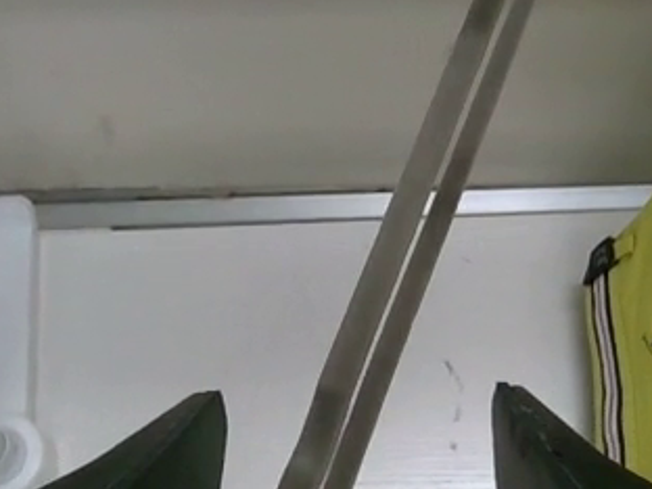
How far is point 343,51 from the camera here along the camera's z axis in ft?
1.697

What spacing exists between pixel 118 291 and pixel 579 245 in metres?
0.324

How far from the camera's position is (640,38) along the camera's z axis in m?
0.514

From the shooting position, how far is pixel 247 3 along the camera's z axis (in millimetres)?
483

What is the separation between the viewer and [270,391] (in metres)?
0.533

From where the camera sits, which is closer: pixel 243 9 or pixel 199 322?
pixel 243 9

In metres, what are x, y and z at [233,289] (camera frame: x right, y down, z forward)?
(-0.063, 0.031, 0.572)

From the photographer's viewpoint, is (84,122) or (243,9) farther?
(84,122)

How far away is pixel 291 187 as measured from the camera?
63.4 centimetres

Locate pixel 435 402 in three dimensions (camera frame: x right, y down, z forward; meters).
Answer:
(0.071, 0.102, 0.525)

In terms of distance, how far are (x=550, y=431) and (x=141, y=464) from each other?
0.056 meters

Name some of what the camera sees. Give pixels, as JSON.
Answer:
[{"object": "thin grey hanger", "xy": [404, 272]}]

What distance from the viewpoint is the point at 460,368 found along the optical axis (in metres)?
0.536

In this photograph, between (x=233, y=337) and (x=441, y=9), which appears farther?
(x=233, y=337)

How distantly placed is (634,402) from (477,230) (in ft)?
0.586

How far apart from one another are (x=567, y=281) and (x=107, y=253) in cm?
32.2

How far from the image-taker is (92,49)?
509mm

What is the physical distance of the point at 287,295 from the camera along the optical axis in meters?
0.568
